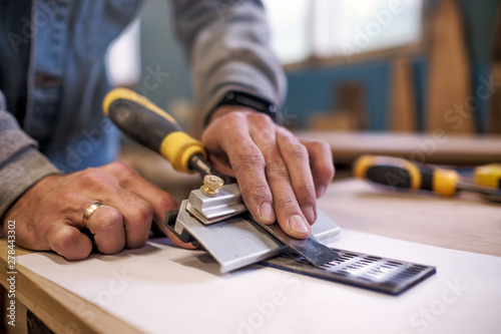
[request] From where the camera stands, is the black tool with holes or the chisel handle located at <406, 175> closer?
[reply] black tool with holes
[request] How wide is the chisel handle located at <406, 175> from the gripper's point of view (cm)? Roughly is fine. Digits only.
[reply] 3
